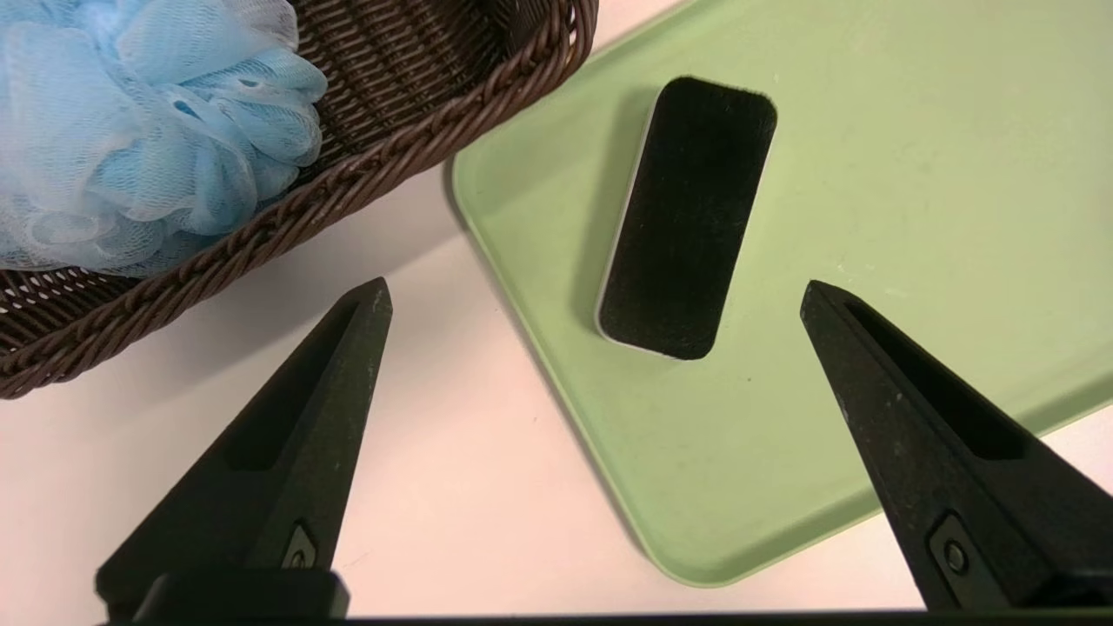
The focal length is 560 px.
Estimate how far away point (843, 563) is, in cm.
29.0
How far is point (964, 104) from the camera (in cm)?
27.4
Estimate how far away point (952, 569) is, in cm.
7.8
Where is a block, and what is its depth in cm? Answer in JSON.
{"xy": [686, 218], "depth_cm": 25.8}
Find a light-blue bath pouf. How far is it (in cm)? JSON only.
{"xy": [130, 130], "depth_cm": 19.3}
